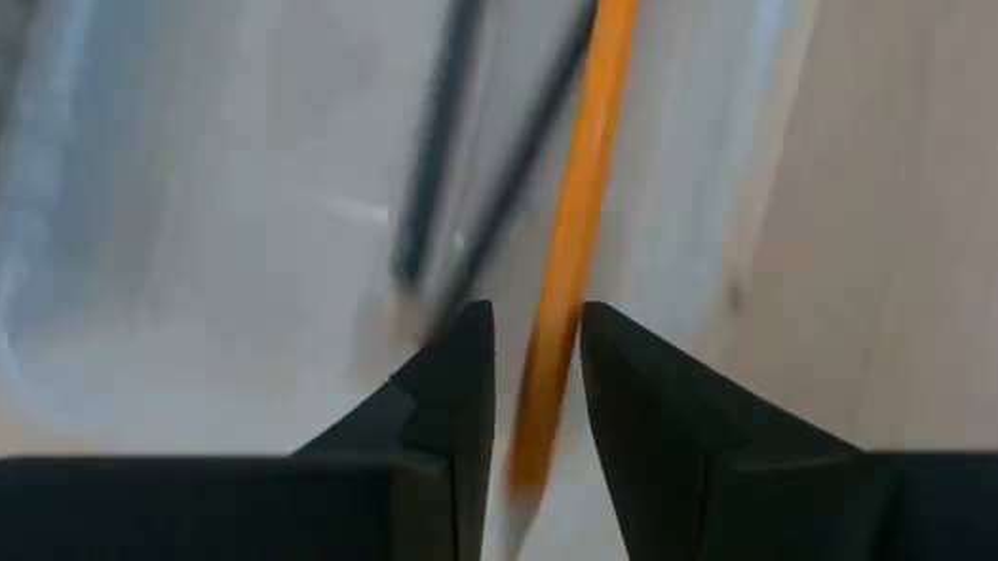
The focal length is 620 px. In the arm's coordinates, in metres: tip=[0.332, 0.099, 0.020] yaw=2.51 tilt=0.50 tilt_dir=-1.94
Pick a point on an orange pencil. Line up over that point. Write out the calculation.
Orange pencil: at (578, 215)
Spot straight below the gripper: (541, 332)
Offset right in the image ≈ 0.007 m
Offset up in the image ≈ 0.020 m
Image right, in the arm's axes = (cos(yaw), sin(yaw)) = (cos(2.51), sin(2.51)) = (-0.807, 0.590)
Image up, in the arm's axes = (-sin(yaw), cos(yaw)) = (-0.590, -0.807)
Move = offset right × image right + offset up × image up = 0.007 × (-0.807, 0.590) + 0.020 × (-0.590, -0.807) = (-0.017, -0.012) m
Target = tip + move = (0.332, 0.099) + (-0.017, -0.012) = (0.315, 0.087) m
Length of the move = √((-0.017)² + (-0.012)²) = 0.021 m
Lined up already (within 0.02 m)? 0.021 ≥ 0.02, so no
